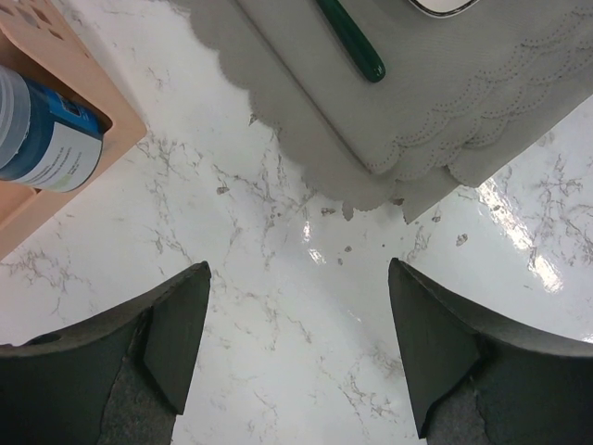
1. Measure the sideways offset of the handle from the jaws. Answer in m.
Right by 0.045 m
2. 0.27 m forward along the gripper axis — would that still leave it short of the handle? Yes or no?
No
